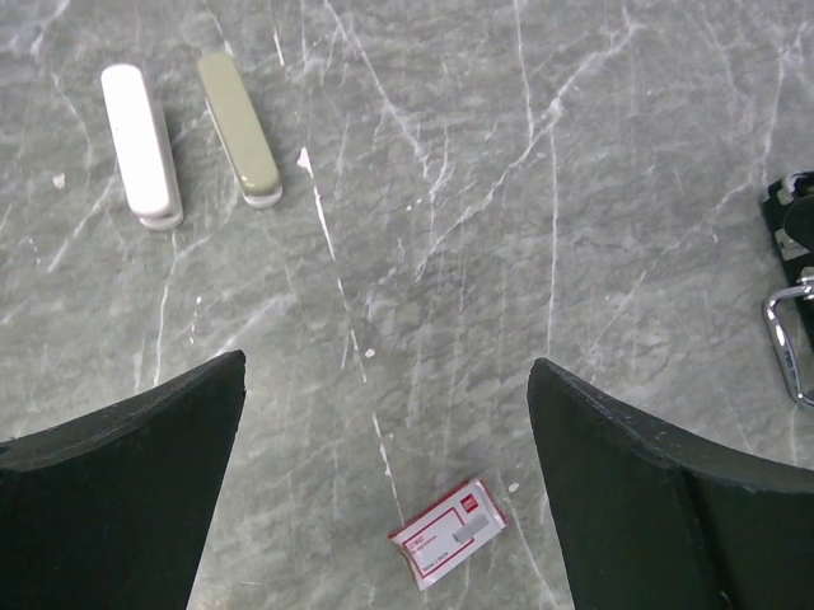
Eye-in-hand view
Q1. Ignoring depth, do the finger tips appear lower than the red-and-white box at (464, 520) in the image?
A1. No.

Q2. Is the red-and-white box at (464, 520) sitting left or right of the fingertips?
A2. Pretty sure it's right.

